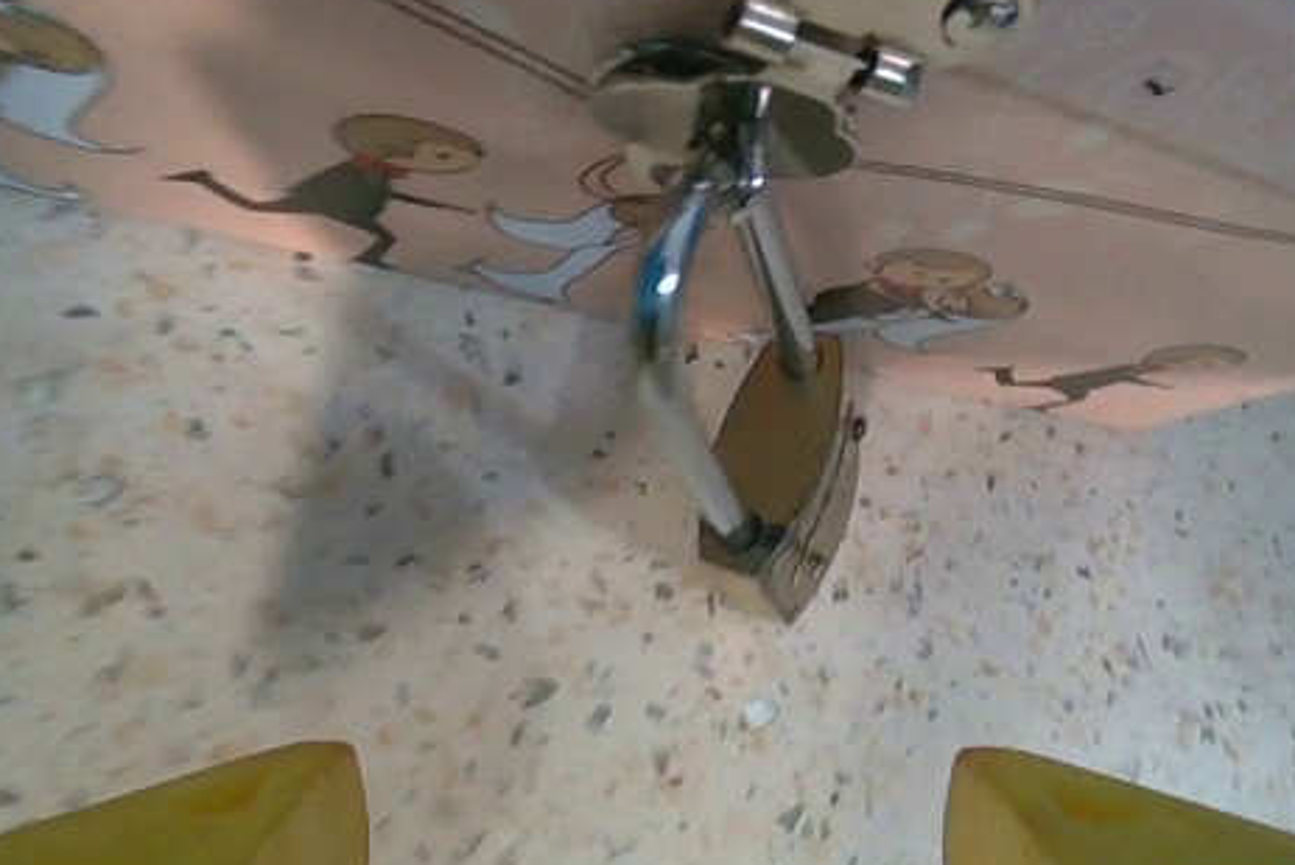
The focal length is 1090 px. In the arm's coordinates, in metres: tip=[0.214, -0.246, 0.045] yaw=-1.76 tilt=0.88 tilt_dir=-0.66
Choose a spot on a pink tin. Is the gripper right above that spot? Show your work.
Pink tin: pixel (247, 46)
Spot straight below the gripper: (506, 788)
Error right in the picture ≈ -0.041 m
Error up in the picture ≈ 0.057 m
Picture right, in the arm's axes = (cos(yaw), sin(yaw)) = (cos(-1.76), sin(-1.76)) = (-0.188, -0.982)
Picture up, in the arm's axes = (-sin(yaw), cos(yaw)) = (0.982, -0.188)
Move = error right × picture right + error up × picture up = -0.041 × (-0.188, -0.982) + 0.057 × (0.982, -0.188) = (0.064, 0.030) m
Target = tip + move = (0.214, -0.246) + (0.064, 0.030) = (0.278, -0.216) m
Distance to move = √(0.064² + 0.030²) = 0.071 m
Lined up (within 0.02 m)? 0.071 ≥ 0.02, so no
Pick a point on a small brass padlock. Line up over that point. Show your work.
Small brass padlock: pixel (784, 471)
Spot straight below the gripper: (506, 788)
Error right in the picture ≈ 0.022 m
Error up in the picture ≈ 0.034 m
Picture right, in the arm's axes = (cos(yaw), sin(yaw)) = (cos(-1.76), sin(-1.76)) = (-0.188, -0.982)
Picture up, in the arm's axes = (-sin(yaw), cos(yaw)) = (0.982, -0.188)
Move = error right × picture right + error up × picture up = 0.022 × (-0.188, -0.982) + 0.034 × (0.982, -0.188) = (0.029, -0.028) m
Target = tip + move = (0.214, -0.246) + (0.029, -0.028) = (0.243, -0.274) m
Distance to move = √(0.029² + (-0.028)²) = 0.040 m
Lined up before the move (within 0.02 m)? 0.040 ≥ 0.02, so no
